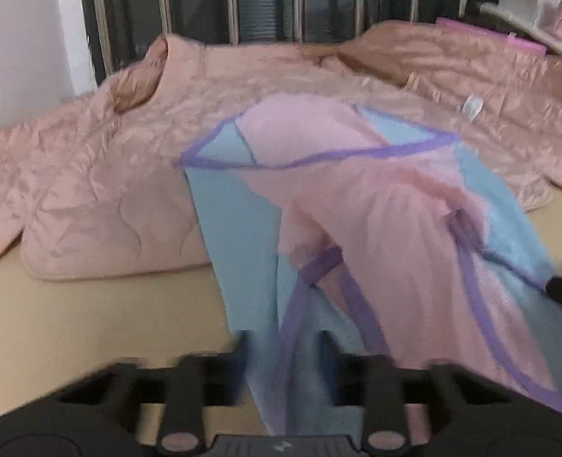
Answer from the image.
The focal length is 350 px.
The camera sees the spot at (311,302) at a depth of 0.197 m.
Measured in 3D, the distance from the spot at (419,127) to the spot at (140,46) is 0.598 m.
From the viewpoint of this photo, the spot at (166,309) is 0.205 m away.
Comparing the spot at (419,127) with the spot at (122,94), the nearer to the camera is the spot at (419,127).
